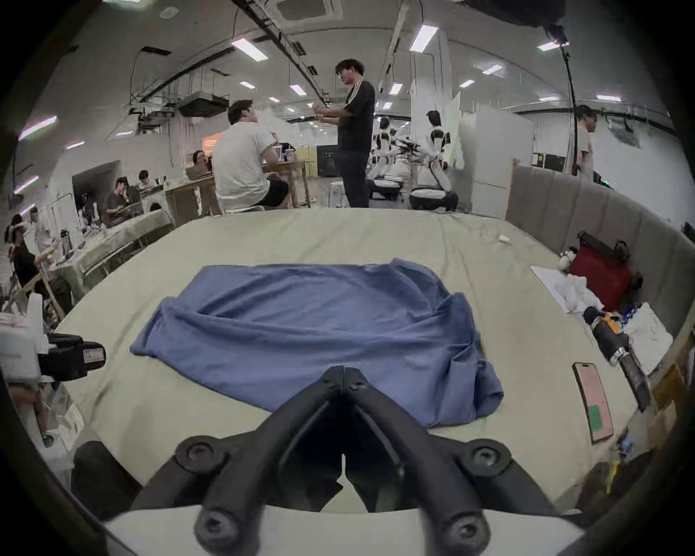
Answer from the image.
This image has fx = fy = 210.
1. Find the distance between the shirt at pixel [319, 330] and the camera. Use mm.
303 millimeters
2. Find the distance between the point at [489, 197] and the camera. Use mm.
2462 millimeters
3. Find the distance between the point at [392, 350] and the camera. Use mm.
265 millimeters
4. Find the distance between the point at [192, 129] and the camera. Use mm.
4682 millimeters
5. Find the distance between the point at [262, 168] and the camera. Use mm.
1411 millimeters
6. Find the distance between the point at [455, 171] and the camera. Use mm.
2983 millimeters
